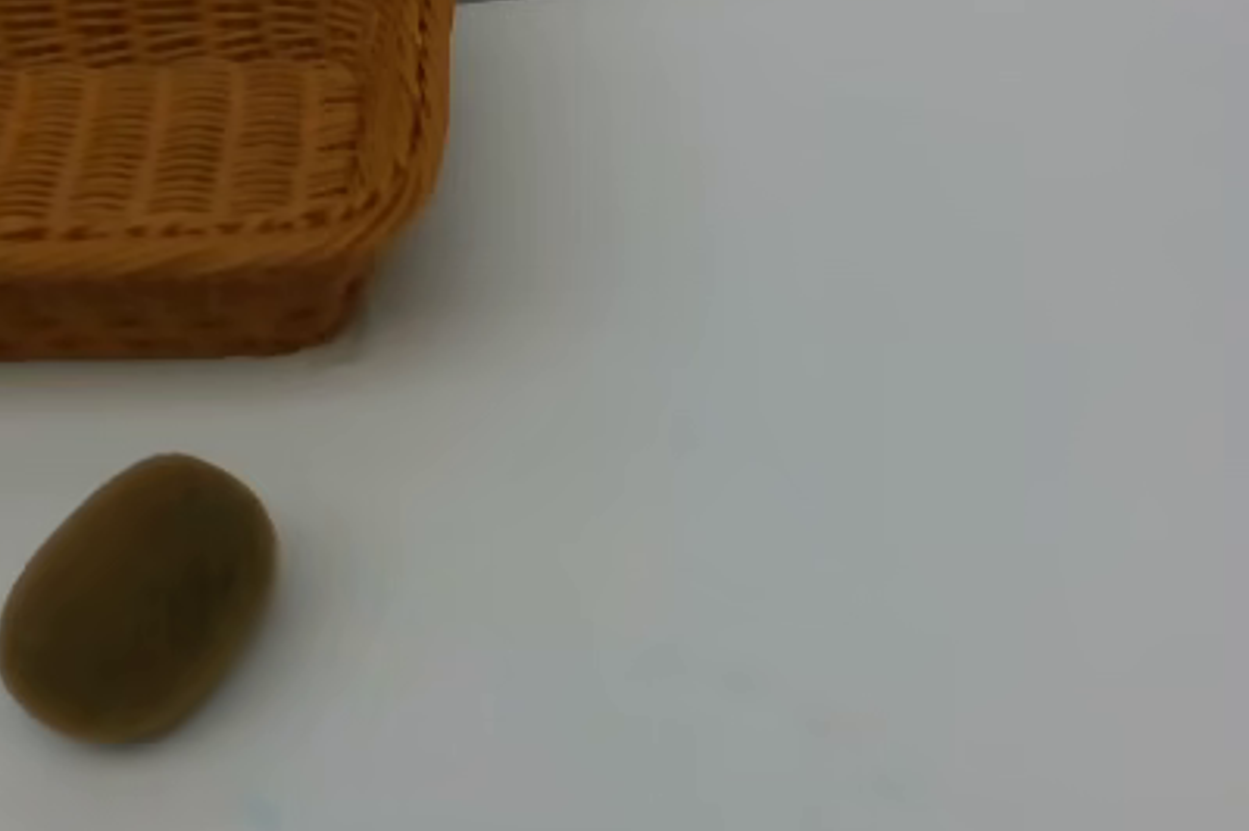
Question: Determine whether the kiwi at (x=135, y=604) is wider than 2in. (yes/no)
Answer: Yes.

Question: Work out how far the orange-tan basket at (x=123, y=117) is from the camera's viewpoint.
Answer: Approximately 25.5in.

